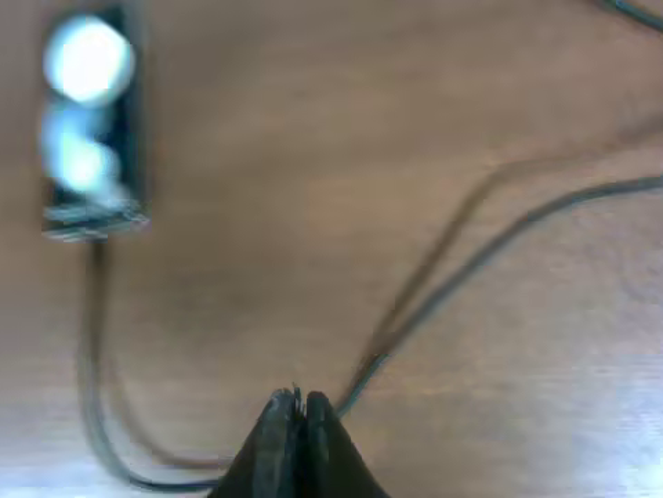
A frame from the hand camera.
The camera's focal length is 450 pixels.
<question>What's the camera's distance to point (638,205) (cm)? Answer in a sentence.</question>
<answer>The distance between the lens and point (638,205) is 22.3 cm.</answer>
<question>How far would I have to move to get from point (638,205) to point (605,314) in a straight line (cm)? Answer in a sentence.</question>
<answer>The Euclidean distance from point (638,205) to point (605,314) measures 5.5 cm.</answer>
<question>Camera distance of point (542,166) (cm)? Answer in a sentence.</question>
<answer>In this image, the depth of point (542,166) is roughly 23.6 cm.</answer>
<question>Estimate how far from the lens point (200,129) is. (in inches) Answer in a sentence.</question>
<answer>The distance between the lens and point (200,129) is 11.1 in.</answer>
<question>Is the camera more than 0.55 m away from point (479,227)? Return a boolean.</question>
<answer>false</answer>
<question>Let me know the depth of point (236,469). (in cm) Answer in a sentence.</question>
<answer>Point (236,469) is at a depth of 6.1 cm.</answer>
